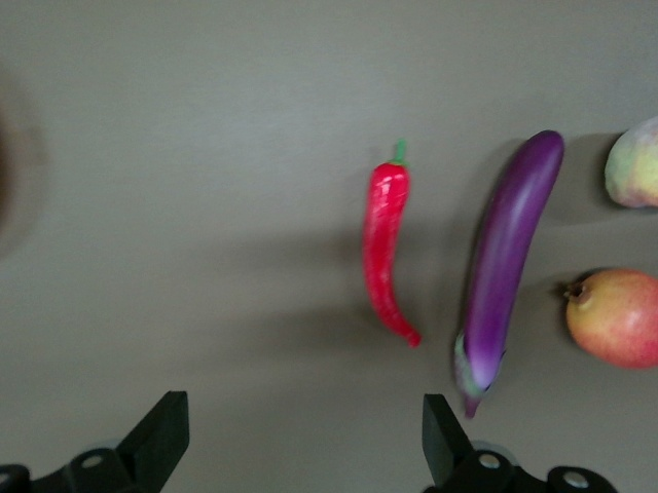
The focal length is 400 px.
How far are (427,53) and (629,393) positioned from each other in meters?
0.360

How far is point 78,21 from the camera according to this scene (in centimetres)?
30.3

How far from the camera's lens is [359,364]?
357 mm

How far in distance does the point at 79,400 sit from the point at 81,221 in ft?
0.529

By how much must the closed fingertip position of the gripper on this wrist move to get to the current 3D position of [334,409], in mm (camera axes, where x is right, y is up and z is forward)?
(13, -83, 199)

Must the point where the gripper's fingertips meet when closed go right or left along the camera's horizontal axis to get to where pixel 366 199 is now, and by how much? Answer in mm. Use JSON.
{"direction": "right", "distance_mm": 39}

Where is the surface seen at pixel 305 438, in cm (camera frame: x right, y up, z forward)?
(-2.4, -17.3, 36.7)

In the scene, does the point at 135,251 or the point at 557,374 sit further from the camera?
the point at 557,374

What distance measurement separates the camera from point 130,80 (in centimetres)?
31.1

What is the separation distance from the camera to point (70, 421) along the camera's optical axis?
14.03 inches

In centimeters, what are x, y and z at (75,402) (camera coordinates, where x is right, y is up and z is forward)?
(-23.0, -13.5, 35.4)

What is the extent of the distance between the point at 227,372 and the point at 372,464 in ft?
0.534

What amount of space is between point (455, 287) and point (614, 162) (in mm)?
155

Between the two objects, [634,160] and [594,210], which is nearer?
[634,160]

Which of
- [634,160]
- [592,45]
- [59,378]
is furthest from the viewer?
[59,378]

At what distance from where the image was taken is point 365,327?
1.156ft

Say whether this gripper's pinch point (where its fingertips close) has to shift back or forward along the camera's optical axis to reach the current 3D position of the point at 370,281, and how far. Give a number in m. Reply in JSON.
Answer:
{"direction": "forward", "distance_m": 0.162}

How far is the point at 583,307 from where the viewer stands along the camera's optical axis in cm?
31.7

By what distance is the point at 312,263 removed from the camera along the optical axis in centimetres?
34.0

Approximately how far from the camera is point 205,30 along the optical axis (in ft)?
1.004

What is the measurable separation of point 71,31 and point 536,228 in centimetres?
39.3

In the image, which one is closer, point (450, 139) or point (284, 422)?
point (450, 139)

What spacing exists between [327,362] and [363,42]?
268mm

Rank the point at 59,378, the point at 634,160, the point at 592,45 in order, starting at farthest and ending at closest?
the point at 59,378
the point at 592,45
the point at 634,160

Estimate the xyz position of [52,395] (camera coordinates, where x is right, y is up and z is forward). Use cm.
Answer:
(-24.9, -12.9, 35.2)

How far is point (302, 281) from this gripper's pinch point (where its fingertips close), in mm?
183

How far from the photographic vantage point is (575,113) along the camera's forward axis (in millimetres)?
325
